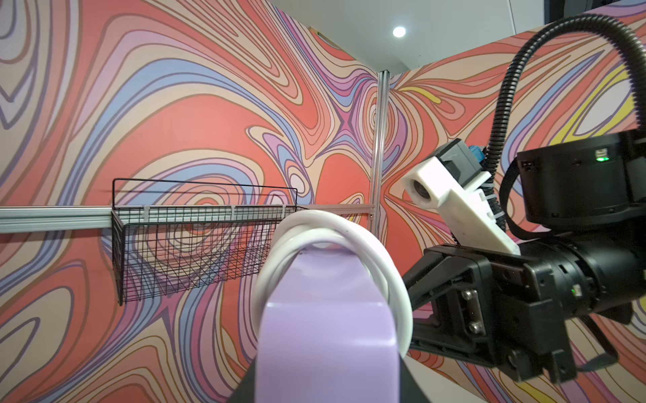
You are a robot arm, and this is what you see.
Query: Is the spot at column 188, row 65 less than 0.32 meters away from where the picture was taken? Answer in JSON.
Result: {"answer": false}
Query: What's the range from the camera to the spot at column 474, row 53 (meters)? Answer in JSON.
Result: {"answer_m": 0.693}
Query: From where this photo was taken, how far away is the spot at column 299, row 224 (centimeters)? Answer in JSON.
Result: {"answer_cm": 11.5}
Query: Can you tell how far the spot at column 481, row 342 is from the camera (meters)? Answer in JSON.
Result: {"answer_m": 0.161}
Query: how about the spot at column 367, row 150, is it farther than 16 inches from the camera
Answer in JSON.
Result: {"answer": true}
